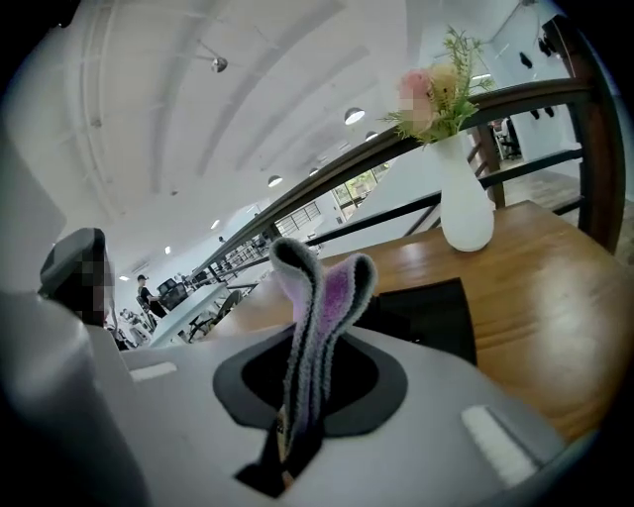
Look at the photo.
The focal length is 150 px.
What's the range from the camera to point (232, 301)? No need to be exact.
Roughly 1.14 m from the viewpoint.
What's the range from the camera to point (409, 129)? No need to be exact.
Roughly 0.17 m from the viewpoint.
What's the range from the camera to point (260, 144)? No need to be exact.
Roughly 4.37 m from the viewpoint.
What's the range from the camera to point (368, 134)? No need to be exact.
Roughly 4.67 m from the viewpoint.
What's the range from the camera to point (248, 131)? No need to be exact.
Roughly 3.63 m from the viewpoint.
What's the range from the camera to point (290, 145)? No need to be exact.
Roughly 5.01 m from the viewpoint.
